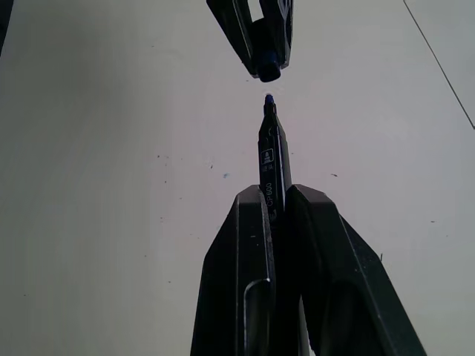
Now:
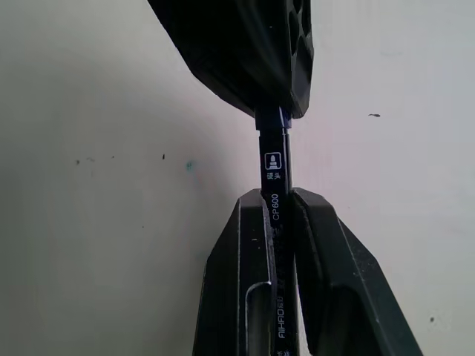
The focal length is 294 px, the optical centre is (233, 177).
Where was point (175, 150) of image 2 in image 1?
[208, 166]
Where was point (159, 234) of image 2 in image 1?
[188, 209]
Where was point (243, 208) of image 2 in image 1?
on the gripper
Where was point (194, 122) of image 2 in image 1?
[224, 153]
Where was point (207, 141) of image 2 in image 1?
[229, 165]
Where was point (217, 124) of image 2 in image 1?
[236, 158]
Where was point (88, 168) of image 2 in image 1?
[152, 163]
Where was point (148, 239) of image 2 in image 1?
[181, 210]
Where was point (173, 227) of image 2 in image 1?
[198, 207]
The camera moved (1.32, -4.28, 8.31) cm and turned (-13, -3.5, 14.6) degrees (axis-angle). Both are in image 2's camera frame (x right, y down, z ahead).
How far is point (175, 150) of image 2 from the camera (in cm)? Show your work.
In image 1: (208, 166)
Lens distortion: small
Corrected for the turn = (208, 166) rotated by (13, 3.5, -14.6) degrees = (215, 103)
Shift in y = 103 − 150 = -47 px
Pixels from centre = 103 − 177 = -74 px
Depth = (focal length × move down − pixels from centre × move ahead) ÷ shift = (294 × (-4.28) − (-74) × 8.31) ÷ (-47) = (-1258.32 − (-614.94)) ÷ (-47) = -643.38 ÷ (-47) = 13.7 cm
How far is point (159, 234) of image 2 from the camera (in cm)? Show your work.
In image 1: (188, 209)
Lens distortion: small
Corrected for the turn = (188, 209) rotated by (13, 3.5, -14.6) degrees = (207, 151)
Shift in y = 151 − 234 = -83 px
Pixels from centre = 151 − 177 = -26 px
Depth = (focal length × move down − pixels from centre × move ahead) ÷ shift = (294 × (-4.28) − (-26) × 8.31) ÷ (-83) = (-1258.32 − (-216.06)) ÷ (-83) = -1042.26 ÷ (-83) = 12.6 cm
